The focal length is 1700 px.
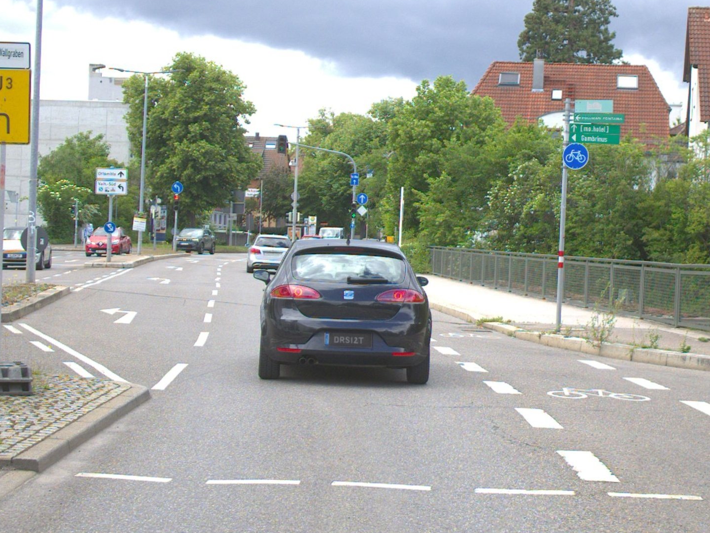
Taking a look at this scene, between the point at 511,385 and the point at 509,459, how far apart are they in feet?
19.9

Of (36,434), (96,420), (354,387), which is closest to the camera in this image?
(36,434)

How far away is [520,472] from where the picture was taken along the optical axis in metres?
11.0

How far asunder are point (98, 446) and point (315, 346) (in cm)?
459

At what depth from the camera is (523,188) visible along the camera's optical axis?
207ft

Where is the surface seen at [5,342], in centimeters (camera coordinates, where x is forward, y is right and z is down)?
(2042, -417, 91)

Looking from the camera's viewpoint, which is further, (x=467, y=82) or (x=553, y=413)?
(x=467, y=82)

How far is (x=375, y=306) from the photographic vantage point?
16.3m

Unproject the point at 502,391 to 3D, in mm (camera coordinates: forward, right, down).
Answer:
(16976, 1475, 1235)

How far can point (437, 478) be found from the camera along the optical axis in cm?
1066

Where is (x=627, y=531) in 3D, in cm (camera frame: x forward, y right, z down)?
(891, 143, 138)

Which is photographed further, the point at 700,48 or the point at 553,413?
the point at 700,48

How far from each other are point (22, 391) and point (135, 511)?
15.2ft

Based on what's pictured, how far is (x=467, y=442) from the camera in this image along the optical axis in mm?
12452

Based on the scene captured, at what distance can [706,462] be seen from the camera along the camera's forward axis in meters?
11.9

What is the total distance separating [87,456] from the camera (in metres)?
11.2

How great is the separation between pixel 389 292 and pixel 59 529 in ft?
26.2

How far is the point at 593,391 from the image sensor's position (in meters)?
17.4

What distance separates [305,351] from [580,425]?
3.18m

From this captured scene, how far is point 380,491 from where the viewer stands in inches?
394

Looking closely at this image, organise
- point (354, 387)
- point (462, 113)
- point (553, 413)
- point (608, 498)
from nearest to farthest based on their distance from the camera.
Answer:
point (608, 498) → point (553, 413) → point (354, 387) → point (462, 113)

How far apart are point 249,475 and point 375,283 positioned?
19.0 ft
